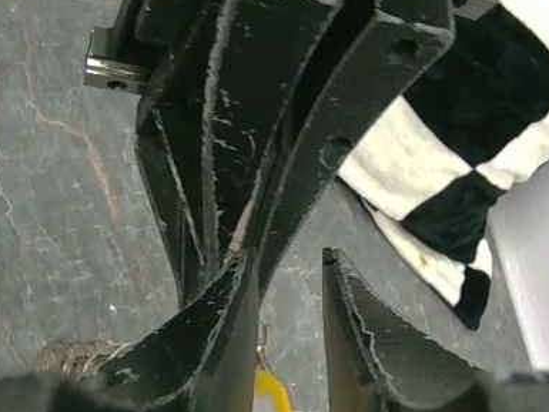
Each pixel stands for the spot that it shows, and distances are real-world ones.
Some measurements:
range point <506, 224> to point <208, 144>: 79 centimetres.
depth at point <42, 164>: 51 centimetres.
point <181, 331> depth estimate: 9 centimetres.
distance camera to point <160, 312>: 52 centimetres.
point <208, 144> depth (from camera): 15 centimetres.
